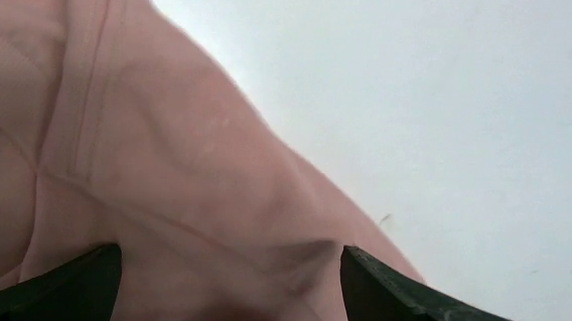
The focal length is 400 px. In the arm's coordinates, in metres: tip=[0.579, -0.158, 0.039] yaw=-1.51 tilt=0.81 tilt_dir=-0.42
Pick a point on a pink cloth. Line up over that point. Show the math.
Pink cloth: pixel (85, 129)
Spot straight below the gripper: (219, 247)
Offset right in the picture ≈ -0.046 m
Offset up in the picture ≈ 0.047 m
Picture right, in the arm's axes = (cos(yaw), sin(yaw)) = (cos(-1.51), sin(-1.51)) = (0.061, -0.998)
Picture up, in the arm's axes = (-sin(yaw), cos(yaw)) = (0.998, 0.061)
Move = offset right * picture right + offset up * picture up = -0.046 * (0.061, -0.998) + 0.047 * (0.998, 0.061) = (0.044, 0.049) m
New position = tip + move = (0.579, -0.158) + (0.044, 0.049) = (0.623, -0.109) m
Length of the move = sqrt(0.044^2 + 0.049^2) = 0.066 m
Lined up already (within 0.02 m)? 0.066 >= 0.02, so no
